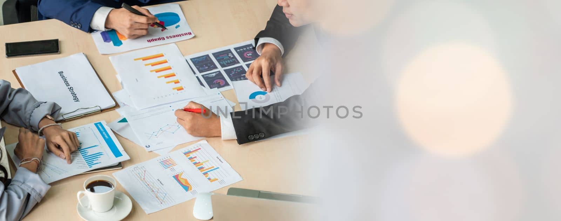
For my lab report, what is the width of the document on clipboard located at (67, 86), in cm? about 19.9 cm
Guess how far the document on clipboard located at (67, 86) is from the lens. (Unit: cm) about 167.8 cm
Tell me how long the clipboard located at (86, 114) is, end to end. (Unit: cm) about 28.6 cm
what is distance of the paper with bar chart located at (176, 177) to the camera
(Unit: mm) about 1436 mm
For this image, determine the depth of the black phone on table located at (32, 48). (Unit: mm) about 1810 mm
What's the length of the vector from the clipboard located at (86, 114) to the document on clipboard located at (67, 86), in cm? about 13.5 cm
